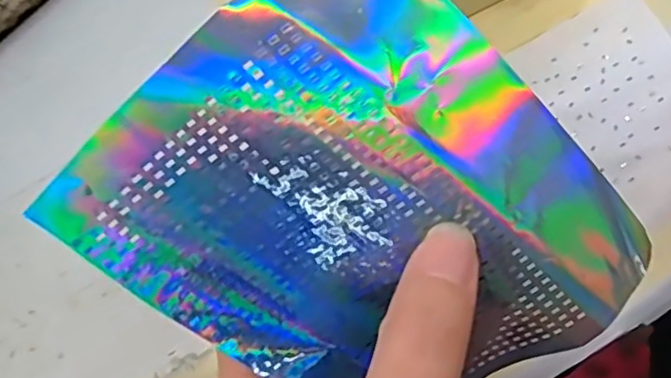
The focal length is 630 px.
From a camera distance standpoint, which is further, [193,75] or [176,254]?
[176,254]

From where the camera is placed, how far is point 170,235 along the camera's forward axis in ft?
0.55

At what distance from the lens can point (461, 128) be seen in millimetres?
148

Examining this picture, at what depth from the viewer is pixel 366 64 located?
0.14m

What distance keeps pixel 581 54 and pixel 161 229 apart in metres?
0.16

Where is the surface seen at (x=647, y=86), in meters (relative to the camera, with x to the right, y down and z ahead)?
(0.118, -0.039, 0.219)

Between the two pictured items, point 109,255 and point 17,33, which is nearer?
point 109,255

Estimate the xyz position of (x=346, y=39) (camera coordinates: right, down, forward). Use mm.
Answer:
(3, -34, 144)

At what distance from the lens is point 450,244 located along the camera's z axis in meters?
0.15

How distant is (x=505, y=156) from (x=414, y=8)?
0.04 m

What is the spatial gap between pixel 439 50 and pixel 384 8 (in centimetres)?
1.6

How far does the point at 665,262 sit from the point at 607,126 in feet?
0.18

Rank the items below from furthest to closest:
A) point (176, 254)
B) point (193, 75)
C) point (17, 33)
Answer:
point (17, 33)
point (176, 254)
point (193, 75)

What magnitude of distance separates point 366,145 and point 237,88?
0.03m

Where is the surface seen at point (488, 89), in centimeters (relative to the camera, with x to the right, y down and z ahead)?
(3.8, -2.4, 14.8)

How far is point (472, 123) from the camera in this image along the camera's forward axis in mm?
148

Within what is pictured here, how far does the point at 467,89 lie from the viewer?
0.15m

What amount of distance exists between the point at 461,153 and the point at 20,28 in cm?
20.8

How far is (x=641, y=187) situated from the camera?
0.21 metres

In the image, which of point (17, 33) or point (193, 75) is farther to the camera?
point (17, 33)

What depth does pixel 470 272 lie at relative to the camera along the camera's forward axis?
0.494ft

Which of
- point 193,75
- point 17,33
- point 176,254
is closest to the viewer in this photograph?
point 193,75

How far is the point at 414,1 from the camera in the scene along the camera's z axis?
0.14 metres
